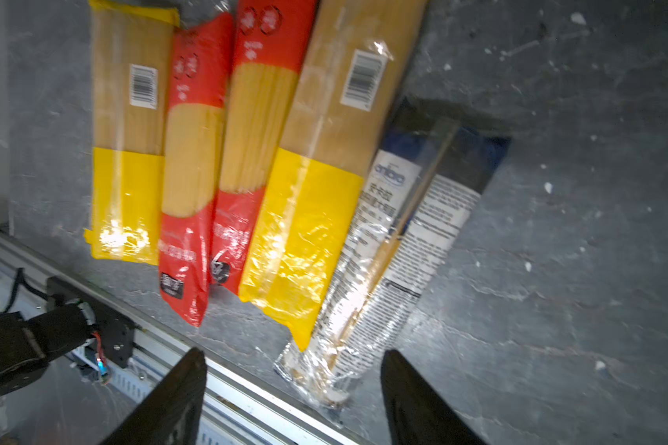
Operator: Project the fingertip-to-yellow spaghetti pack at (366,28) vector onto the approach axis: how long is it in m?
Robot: 0.170
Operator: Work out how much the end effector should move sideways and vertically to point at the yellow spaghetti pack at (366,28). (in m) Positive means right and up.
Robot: [0.050, 0.114]
